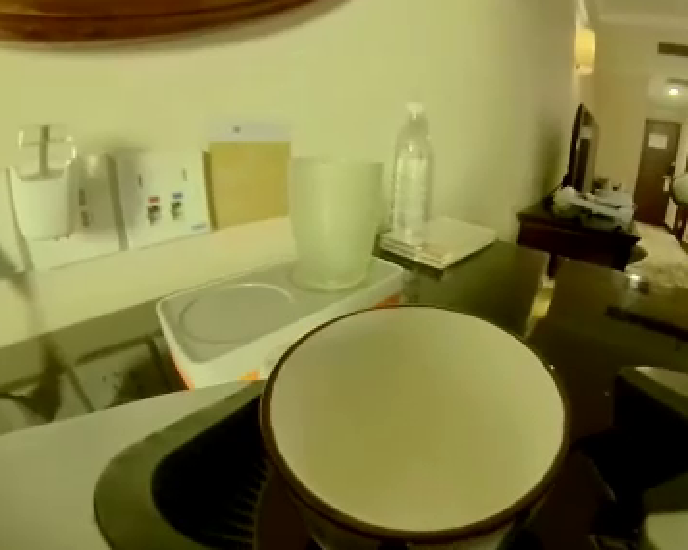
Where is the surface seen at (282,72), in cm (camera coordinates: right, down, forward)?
(-9.0, -24.0, 31.9)

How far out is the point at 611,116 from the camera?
2.148m

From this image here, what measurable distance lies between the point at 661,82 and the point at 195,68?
4640 mm

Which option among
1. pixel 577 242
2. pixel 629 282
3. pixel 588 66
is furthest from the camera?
pixel 588 66

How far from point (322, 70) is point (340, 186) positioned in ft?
0.836

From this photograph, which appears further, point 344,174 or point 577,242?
point 577,242

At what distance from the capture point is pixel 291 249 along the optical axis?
0.416 m

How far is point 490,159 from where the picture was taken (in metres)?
0.730

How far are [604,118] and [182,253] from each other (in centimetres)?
410.9

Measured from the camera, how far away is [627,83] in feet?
6.193

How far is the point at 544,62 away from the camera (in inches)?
33.13

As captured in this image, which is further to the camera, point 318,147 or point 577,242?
point 577,242

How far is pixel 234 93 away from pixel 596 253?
1200 millimetres

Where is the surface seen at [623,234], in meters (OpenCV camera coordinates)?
(0.980, -0.122, 0.715)

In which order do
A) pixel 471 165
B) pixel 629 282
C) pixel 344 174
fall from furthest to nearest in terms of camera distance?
1. pixel 471 165
2. pixel 629 282
3. pixel 344 174

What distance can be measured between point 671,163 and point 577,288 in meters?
4.621

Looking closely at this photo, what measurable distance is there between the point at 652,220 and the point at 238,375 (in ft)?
16.582

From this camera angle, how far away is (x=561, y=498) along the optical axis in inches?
4.40

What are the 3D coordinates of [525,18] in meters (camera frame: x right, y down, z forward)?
(0.553, -0.891, 0.634)

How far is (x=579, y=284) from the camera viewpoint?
0.296 m

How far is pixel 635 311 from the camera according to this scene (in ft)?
0.746

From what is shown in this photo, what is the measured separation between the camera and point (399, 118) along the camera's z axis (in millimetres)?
461

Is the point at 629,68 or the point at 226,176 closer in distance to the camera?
the point at 226,176
